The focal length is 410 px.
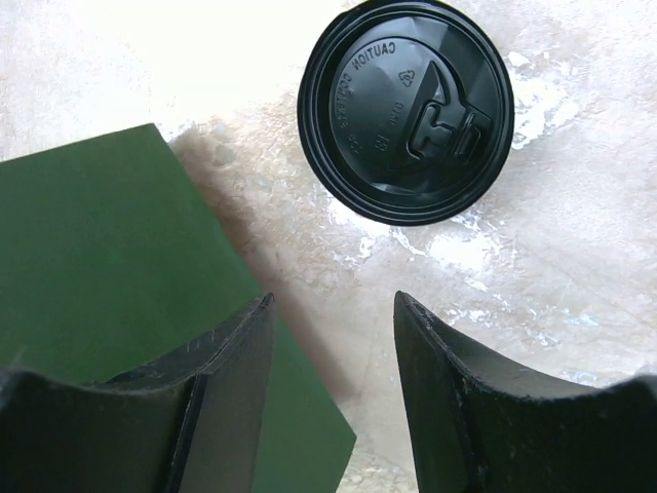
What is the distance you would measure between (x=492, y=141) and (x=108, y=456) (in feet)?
0.541

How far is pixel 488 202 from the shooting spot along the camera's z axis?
20.3 centimetres

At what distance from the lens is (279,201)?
0.228 metres

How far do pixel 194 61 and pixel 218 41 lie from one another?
0.017 meters

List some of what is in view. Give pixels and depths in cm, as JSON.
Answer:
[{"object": "loose black lid", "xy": [406, 108], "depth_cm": 17.2}]

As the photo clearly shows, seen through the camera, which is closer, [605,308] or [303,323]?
[605,308]

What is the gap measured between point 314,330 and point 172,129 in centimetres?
14.5

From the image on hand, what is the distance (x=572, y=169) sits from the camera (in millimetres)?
189

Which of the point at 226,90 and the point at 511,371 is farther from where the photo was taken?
the point at 226,90

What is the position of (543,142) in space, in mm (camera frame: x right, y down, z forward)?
(97, -52, 187)

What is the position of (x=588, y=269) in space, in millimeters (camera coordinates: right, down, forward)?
(128, 9, 204)

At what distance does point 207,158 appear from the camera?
22.8cm

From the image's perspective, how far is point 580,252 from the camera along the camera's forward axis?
0.202m

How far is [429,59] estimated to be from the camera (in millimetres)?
159

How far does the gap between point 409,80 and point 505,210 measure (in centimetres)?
8.2

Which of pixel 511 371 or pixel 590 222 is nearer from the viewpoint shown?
pixel 511 371

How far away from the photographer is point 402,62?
16.4 centimetres

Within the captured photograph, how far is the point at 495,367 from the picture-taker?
7.9 cm
